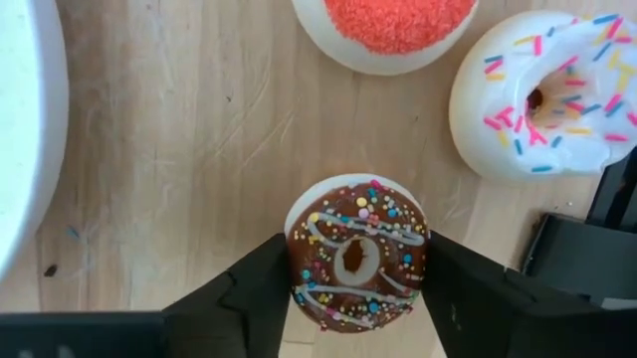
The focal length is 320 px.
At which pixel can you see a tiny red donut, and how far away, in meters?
[396, 22], 0.083 meters

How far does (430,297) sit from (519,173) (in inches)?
1.75

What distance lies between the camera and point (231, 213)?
110 millimetres

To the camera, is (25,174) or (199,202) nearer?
(25,174)

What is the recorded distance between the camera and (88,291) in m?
0.111

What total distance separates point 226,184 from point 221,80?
3.3 cm

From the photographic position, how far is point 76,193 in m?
0.103

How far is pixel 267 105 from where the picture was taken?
0.103 meters

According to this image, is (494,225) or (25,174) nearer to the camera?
(25,174)

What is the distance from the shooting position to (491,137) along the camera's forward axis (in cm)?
9.2

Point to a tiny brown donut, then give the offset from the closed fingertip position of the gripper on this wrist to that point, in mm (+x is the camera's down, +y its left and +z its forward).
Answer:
(356, 254), offset (2, 0, -17)

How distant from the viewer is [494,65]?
0.090m

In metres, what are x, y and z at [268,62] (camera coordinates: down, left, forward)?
(-0.037, 0.016, 0.100)

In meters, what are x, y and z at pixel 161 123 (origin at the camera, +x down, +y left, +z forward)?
(-0.018, 0.050, 0.101)

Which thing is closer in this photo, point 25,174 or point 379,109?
point 25,174

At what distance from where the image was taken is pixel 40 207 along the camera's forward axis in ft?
0.264

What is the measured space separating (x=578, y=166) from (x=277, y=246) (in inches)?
3.52

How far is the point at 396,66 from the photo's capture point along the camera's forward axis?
0.092 meters

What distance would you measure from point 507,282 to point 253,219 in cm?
7.7
